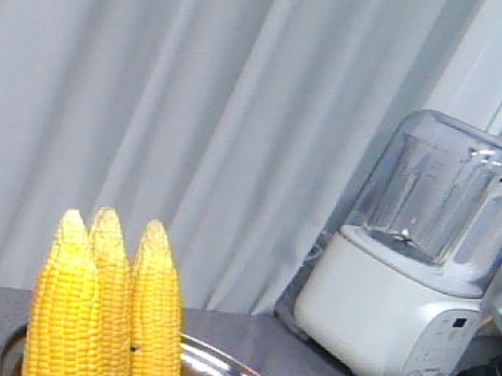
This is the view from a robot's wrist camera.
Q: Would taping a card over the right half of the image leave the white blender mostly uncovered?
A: no
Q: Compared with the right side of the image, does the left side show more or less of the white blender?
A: less
